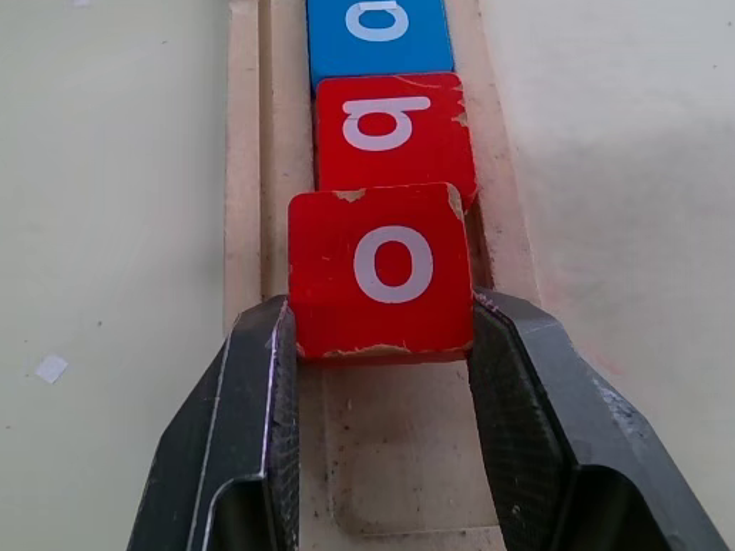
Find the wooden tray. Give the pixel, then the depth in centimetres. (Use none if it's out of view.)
<248, 155>, 11.6 centimetres
